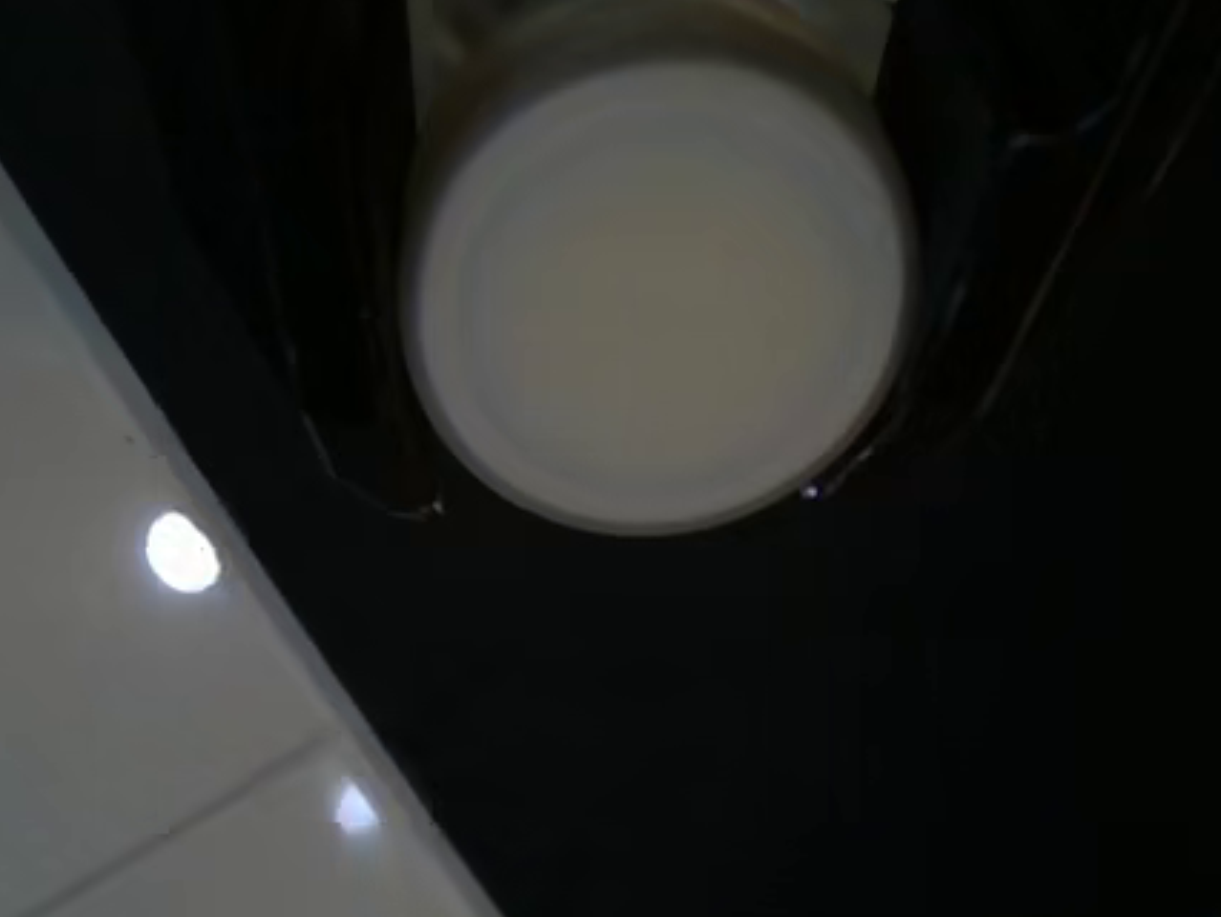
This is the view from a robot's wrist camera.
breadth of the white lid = 3.1 centimeters.
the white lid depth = 7.2 centimeters.
